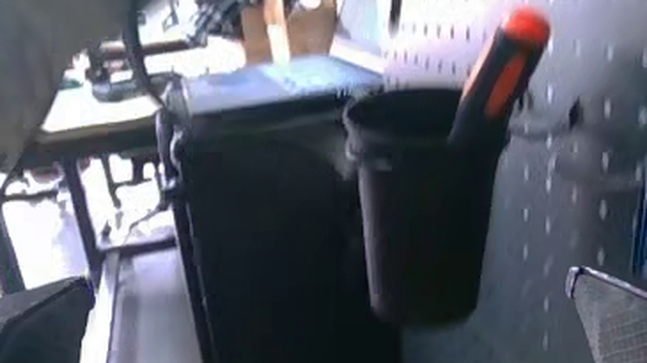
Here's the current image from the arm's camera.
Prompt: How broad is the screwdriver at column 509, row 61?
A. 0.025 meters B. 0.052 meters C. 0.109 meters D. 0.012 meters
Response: A

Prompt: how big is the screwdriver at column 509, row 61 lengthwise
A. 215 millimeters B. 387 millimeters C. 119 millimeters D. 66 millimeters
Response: D

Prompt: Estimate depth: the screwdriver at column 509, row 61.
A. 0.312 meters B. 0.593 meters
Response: A

